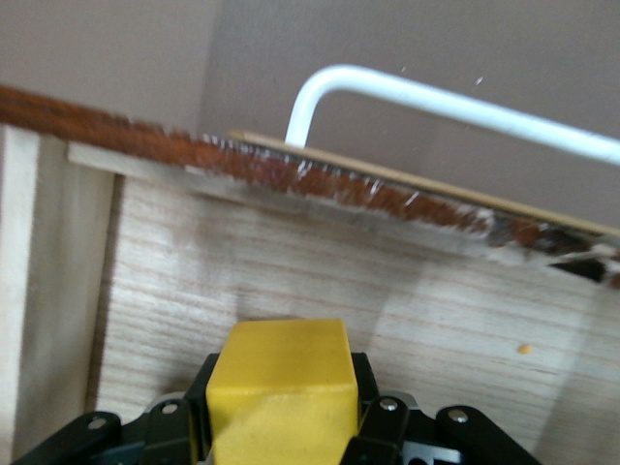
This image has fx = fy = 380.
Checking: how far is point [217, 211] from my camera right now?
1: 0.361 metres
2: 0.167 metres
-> 2
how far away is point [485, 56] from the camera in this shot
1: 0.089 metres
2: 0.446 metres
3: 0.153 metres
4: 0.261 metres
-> 4
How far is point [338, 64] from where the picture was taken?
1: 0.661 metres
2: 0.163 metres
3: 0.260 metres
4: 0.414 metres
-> 3
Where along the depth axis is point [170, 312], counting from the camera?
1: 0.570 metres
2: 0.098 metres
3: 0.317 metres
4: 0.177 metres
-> 4
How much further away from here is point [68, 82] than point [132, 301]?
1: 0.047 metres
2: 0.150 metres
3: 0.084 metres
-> 3
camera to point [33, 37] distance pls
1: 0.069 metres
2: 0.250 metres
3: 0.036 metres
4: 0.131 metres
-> 2
